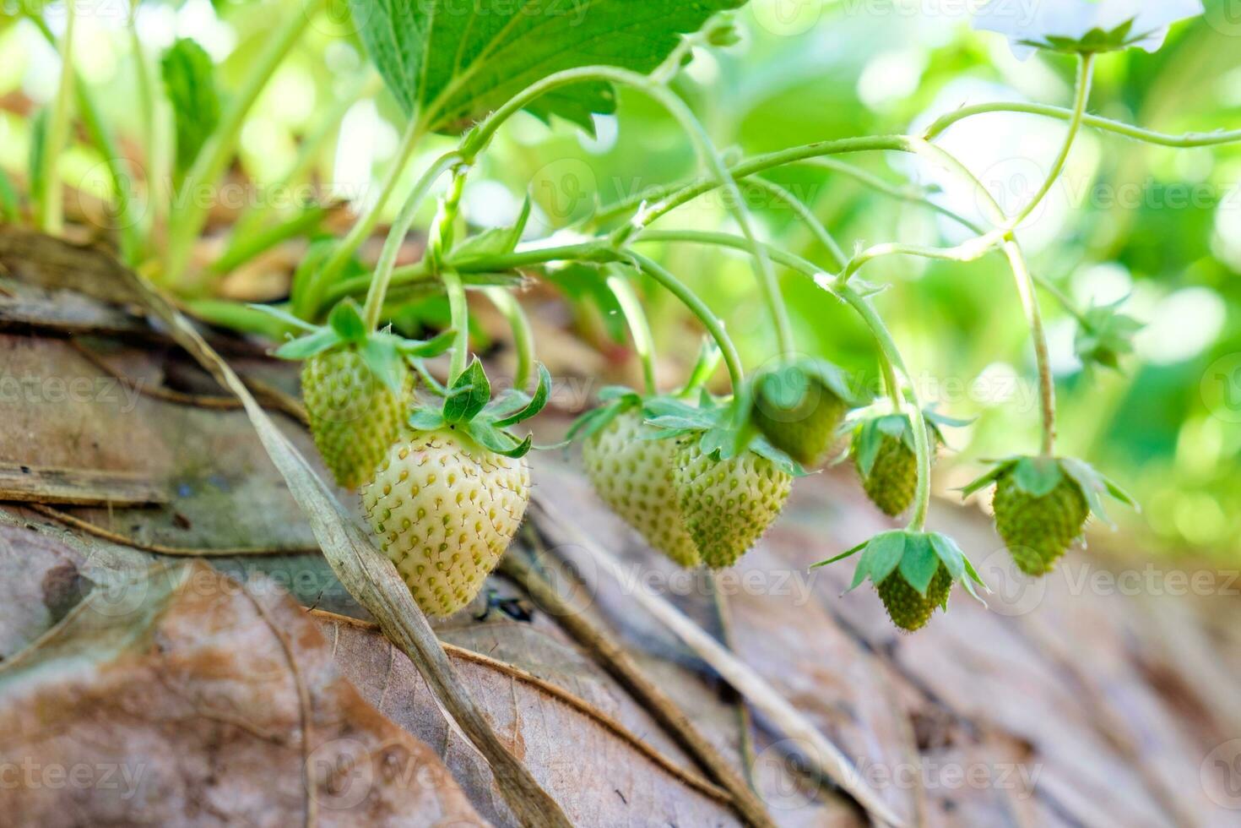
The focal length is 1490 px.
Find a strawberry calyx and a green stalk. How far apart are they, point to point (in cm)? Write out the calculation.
Strawberry calyx: at (359, 341), depth ≈ 20.7 cm
Green stalk: at (700, 148), depth ≈ 21.1 cm
Gap in the image plane ≈ 5.5 cm
Depth gap = 21.1 - 20.7 = 0.4 cm
Straight-line distance = sqrt(gap in the image plane^2 + depth gap^2) = sqrt(5.5^2 + 0.4^2) = 5.5 cm
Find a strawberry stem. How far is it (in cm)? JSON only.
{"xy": [398, 238], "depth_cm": 22.2}
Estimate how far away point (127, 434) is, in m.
0.246
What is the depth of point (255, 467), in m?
0.252
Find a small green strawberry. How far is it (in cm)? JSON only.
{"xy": [453, 491], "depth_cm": 21.6}
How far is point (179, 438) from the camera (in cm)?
25.2
